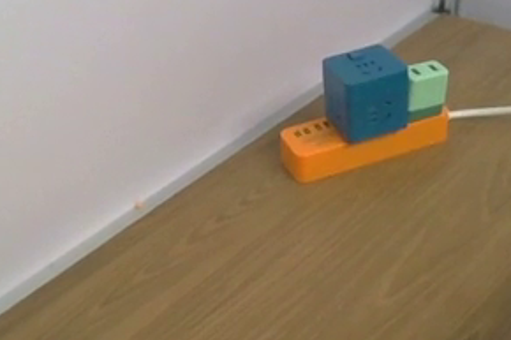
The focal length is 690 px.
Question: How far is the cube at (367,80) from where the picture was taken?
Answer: 58.4 cm.

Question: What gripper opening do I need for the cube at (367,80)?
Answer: 7.2 cm.

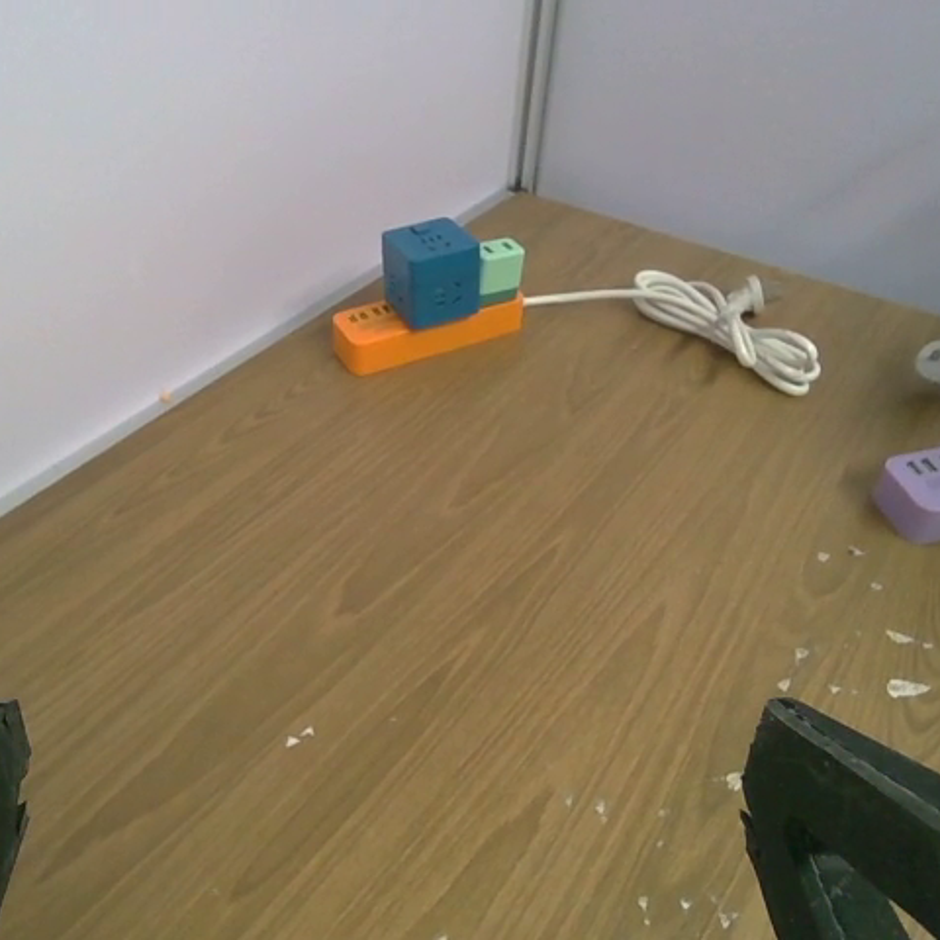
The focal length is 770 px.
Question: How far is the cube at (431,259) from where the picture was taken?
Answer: 56.1 cm.

